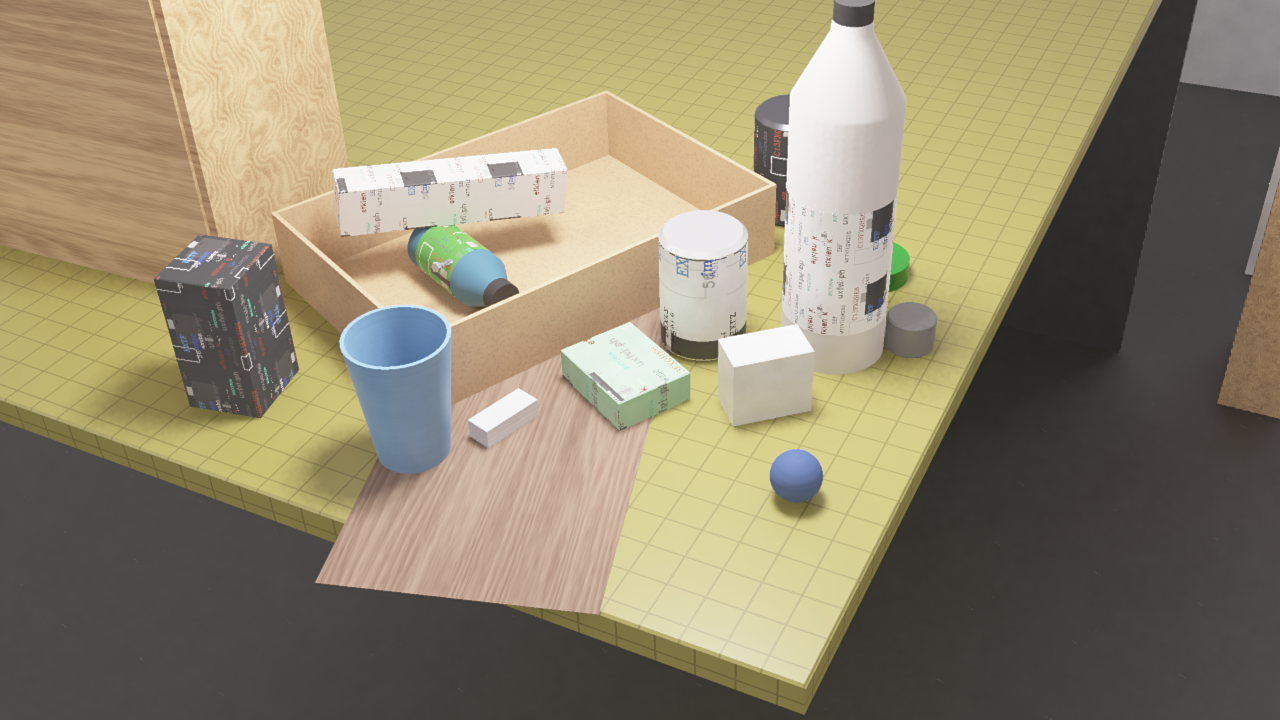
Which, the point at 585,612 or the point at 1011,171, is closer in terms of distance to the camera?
the point at 585,612

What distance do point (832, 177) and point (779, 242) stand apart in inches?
11.04

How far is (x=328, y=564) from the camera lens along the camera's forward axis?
0.992 metres

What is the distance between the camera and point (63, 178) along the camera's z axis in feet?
4.151

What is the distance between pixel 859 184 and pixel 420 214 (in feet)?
1.362

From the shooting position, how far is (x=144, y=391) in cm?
116.4

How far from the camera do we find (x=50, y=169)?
1266 millimetres

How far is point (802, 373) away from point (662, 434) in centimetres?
12.1

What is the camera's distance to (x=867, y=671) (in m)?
2.047

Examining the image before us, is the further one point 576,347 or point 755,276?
point 755,276

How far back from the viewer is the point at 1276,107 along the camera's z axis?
11.343ft

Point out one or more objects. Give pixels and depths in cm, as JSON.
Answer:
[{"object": "box", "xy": [765, 375], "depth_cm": 108.1}]

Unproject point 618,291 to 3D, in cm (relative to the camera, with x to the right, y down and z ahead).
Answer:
(-1.9, -6.0, 119.8)

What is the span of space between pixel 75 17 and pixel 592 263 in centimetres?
47.3

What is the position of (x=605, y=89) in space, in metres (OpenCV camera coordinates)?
(-0.040, -0.315, 1.604)

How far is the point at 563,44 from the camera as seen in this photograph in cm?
170.9

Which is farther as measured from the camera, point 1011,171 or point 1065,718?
point 1065,718

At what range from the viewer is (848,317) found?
112.0cm
